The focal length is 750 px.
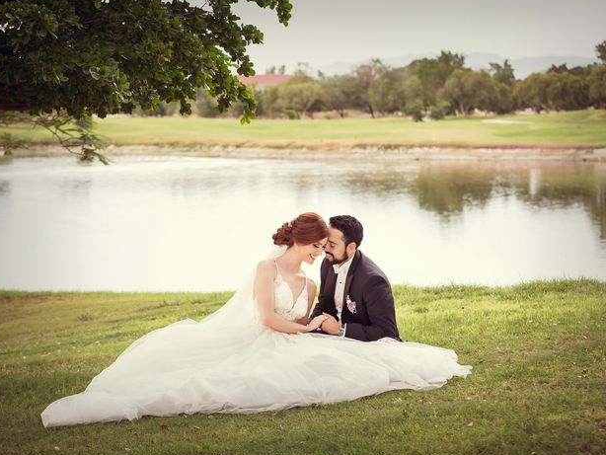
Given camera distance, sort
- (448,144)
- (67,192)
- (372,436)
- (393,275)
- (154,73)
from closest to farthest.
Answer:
(372,436)
(154,73)
(393,275)
(67,192)
(448,144)

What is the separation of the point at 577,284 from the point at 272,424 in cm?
779

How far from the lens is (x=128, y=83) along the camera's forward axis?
7248 mm

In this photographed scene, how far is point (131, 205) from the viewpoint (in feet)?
126

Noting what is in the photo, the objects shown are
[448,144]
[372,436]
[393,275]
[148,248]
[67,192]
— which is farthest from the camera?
[448,144]

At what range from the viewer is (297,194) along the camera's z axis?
128 feet

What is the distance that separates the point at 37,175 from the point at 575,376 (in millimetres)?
48504

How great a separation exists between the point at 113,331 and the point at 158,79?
19.0 ft

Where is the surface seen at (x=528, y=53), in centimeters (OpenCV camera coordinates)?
(2272, -1750, 7570)

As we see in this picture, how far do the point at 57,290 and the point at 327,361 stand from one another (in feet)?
49.2

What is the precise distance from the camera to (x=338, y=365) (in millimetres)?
6684

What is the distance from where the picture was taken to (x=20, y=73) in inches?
277

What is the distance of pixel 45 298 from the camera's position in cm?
1833

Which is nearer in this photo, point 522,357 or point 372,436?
point 372,436

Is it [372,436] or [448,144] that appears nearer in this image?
[372,436]

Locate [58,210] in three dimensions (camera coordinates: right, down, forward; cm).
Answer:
(-1194, -82, 3680)

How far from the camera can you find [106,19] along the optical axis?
7.30 metres

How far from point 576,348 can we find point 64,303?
41.3ft

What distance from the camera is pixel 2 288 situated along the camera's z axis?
20498mm

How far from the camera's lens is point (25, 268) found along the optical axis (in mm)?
24549

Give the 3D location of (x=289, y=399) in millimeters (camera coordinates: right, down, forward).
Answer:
(-115, 1480, 6478)

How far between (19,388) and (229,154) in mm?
59011

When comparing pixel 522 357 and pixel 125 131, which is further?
pixel 125 131
